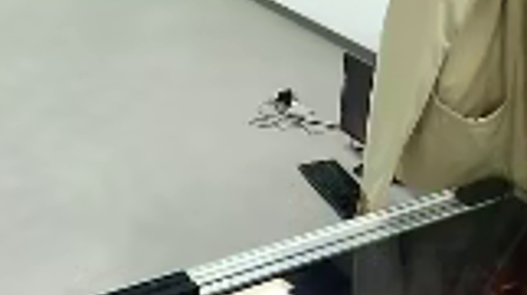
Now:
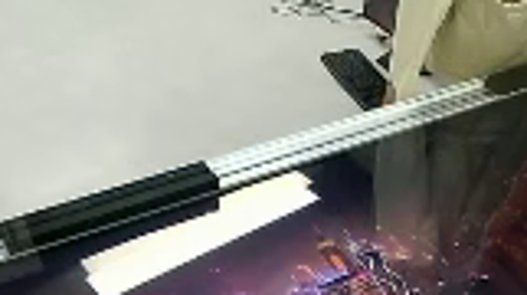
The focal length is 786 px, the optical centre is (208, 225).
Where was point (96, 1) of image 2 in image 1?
[81, 116]
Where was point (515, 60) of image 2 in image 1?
[481, 173]
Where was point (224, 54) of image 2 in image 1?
[205, 165]
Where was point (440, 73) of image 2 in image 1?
[411, 185]
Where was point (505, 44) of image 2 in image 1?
[472, 156]
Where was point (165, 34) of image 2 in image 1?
[147, 146]
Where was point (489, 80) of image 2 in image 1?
[459, 191]
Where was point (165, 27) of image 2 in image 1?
[147, 140]
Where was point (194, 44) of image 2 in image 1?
[176, 156]
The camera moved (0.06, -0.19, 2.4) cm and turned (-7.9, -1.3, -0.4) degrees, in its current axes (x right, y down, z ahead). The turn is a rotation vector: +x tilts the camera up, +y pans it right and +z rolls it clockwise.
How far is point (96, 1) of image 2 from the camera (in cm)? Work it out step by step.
Same point in image 1: (81, 116)
Lens distortion: small
With the camera's turn undone = (81, 116) rotated by (7.9, 1.3, 0.4) degrees = (97, 2)
Parallax in x = 97 - 96 = 1 px, too small to triangulate
Depth ≈ 239.7 cm
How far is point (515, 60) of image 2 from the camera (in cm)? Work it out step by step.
Same point in image 1: (481, 173)
Lens distortion: small
With the camera's turn undone = (481, 173) rotated by (7.9, 1.3, 0.4) degrees = (507, 64)
Parallax in x = 507 - 515 = -8 px, too small to triangulate
Depth ≈ 108.8 cm
